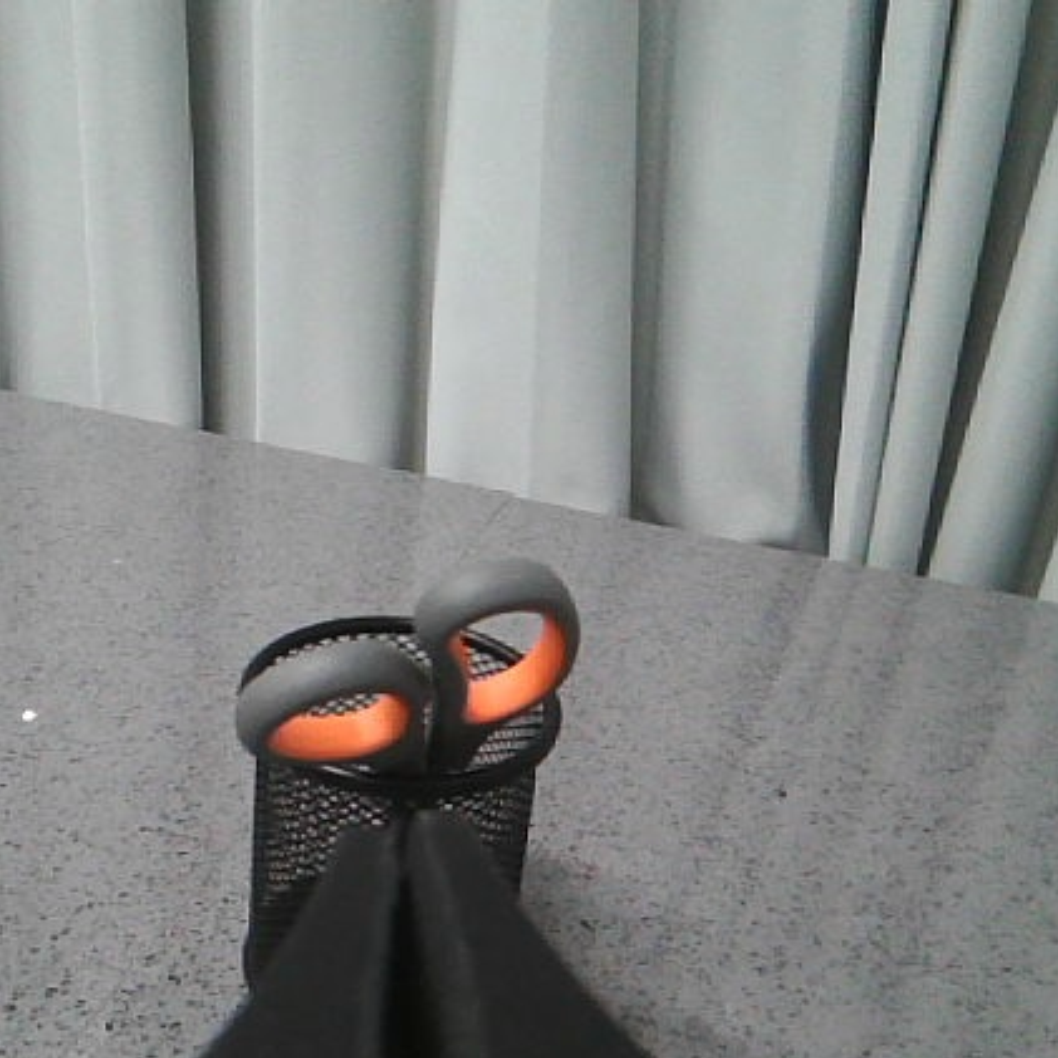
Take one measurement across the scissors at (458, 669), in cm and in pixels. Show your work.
True size ~ 7.9 cm
Opposite edges: (281, 761), (574, 610)
Apparent size = sqrt((574 - 281)**2 + (761 - 610)**2) = 330 px
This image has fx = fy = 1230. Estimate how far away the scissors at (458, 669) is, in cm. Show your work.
Distance from the camera = focal length * true size / apparent size = 1230 * 7.9 / 330 = 29.4 cm
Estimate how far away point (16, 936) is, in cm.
37.0
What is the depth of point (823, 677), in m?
0.564
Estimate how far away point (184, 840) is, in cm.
41.7
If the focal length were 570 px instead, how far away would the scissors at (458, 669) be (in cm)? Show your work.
Distance from the camera = focal length * true size / apparent size = 570 * 7.9 / 330 = 13.6 cm
